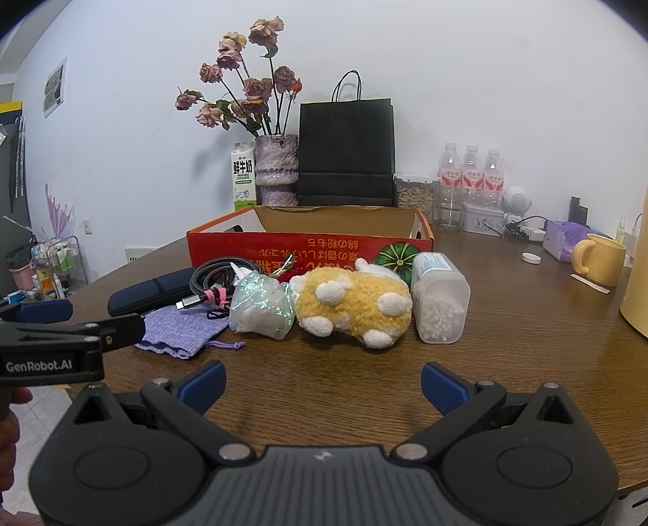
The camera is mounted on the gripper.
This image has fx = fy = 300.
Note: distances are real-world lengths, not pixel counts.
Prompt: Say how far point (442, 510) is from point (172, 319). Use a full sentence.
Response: The real-world distance between point (442, 510) and point (172, 319) is approximately 30.9 centimetres.

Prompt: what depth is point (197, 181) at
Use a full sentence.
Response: The estimated depth of point (197, 181) from the camera is 101.5 centimetres.

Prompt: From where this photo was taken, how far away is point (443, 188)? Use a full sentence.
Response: Point (443, 188) appears at a camera distance of 70.4 centimetres.

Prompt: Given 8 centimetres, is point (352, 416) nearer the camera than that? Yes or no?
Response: no

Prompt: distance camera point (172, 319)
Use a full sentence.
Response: The distance between the lens and point (172, 319) is 28.8 centimetres.

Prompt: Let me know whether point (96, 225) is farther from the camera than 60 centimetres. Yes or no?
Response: yes

